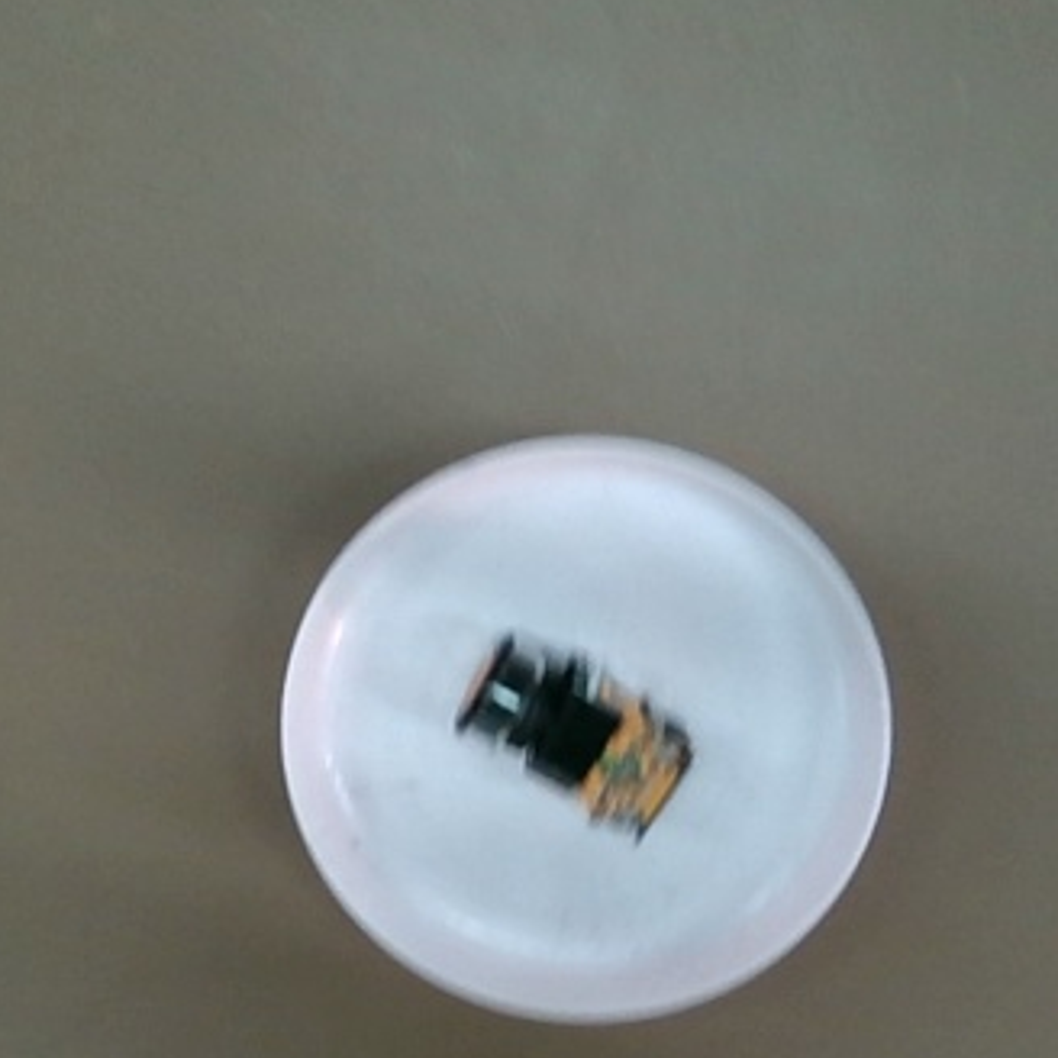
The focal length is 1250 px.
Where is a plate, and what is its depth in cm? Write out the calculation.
Pixel: (627, 553)
Opposite edges: (282, 728), (888, 728)
Apparent size = 888 − 282 = 606 px
True size ≈ 18.3 cm
Depth = focal length × true size / apparent size = 1250 × 18.3 / 606 = 37.7 cm
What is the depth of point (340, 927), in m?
0.427
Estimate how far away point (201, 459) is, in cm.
38.6
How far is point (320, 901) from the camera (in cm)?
42.5
